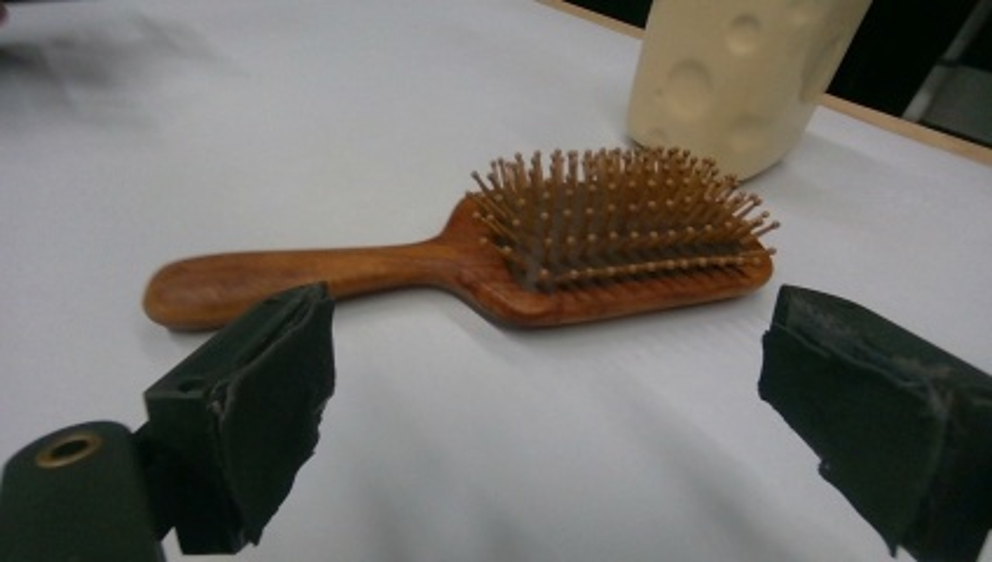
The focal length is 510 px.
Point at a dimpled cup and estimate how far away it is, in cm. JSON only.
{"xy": [738, 64], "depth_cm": 23.7}
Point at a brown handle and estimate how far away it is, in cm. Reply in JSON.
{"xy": [204, 289], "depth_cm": 17.5}
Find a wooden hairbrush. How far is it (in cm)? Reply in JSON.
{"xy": [611, 235], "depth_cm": 18.9}
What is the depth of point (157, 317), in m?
0.170
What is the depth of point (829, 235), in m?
0.253
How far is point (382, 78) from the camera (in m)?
0.362
